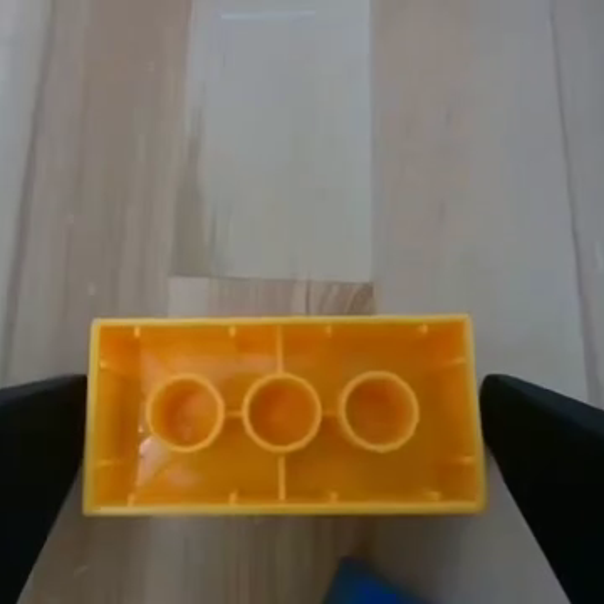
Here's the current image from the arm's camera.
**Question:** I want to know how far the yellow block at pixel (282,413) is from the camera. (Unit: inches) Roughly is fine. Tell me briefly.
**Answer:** Its depth is about 3 in.

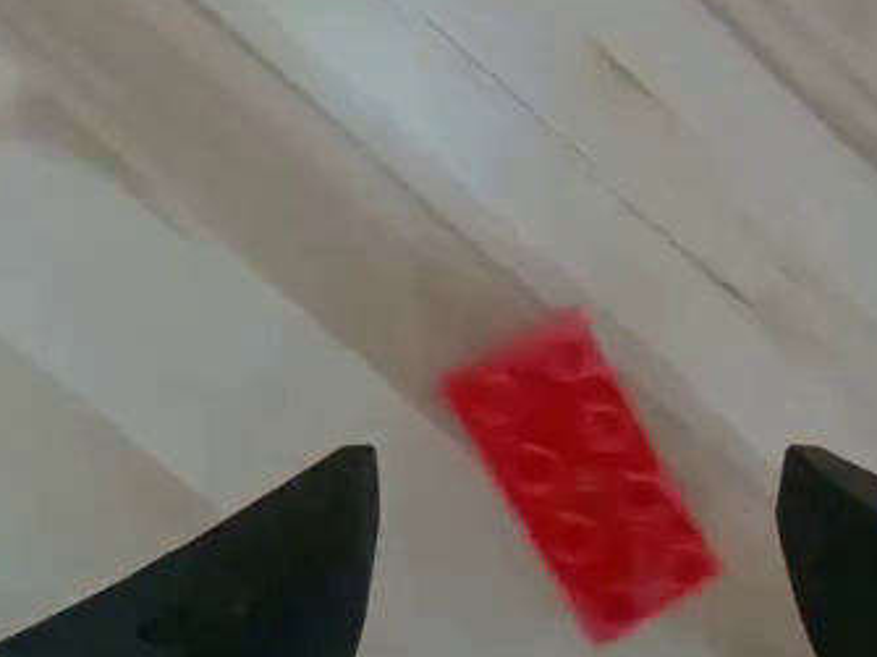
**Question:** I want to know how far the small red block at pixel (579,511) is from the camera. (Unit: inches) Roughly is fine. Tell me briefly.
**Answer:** Its depth is about 7 in.

